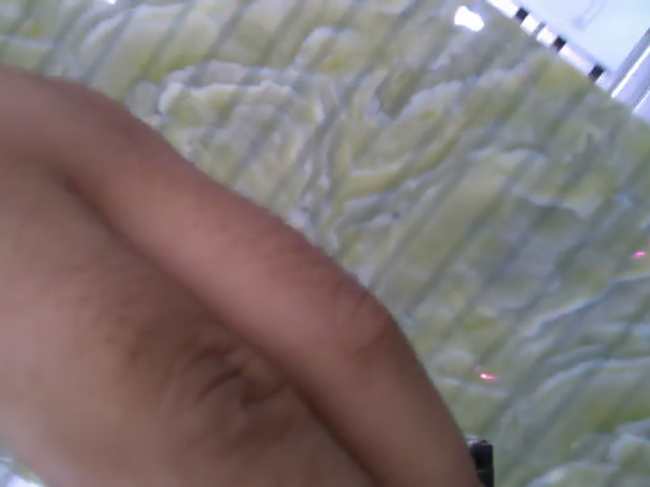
**Question:** What is the true 3D distance from the spot at x=406, y=119 to the spot at x=508, y=84? (in m)
**Answer:** 0.090

**Question:** Could you tell me how far apart the spot at x=569, y=41 and the spot at x=589, y=196 really are? (in m)
**Answer:** 0.133

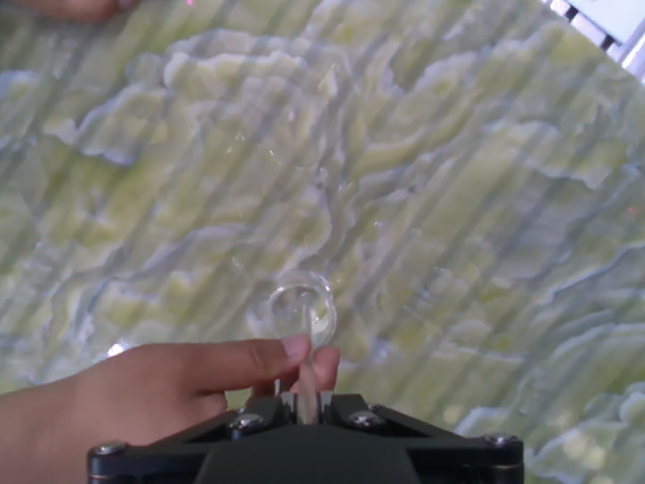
**Question:** What is the true 3D distance from the spot at x=62, y=81 to the spot at x=101, y=334? (in m)
**Answer:** 0.225

**Question:** Could you tell me how far apart the spot at x=268, y=90 and the spot at x=617, y=55 really are? (in m)
**Answer:** 0.297

